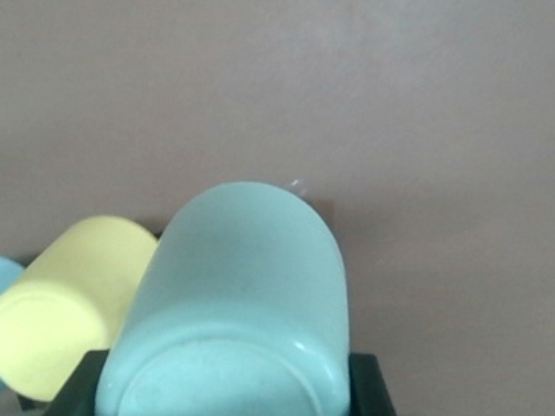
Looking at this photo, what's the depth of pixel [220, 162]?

About 16 in

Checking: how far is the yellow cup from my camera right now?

About 10 in

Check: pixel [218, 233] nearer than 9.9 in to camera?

Yes

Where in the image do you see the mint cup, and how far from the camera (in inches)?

[226, 377], 5 in

